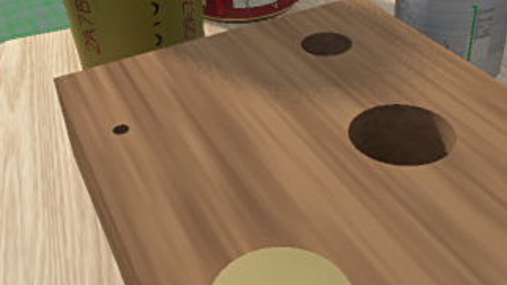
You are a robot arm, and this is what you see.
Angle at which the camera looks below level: 37 degrees
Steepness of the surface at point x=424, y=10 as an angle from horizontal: 90 degrees
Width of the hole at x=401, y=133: 1.4 inches
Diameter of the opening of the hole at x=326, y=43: 0.8 inches
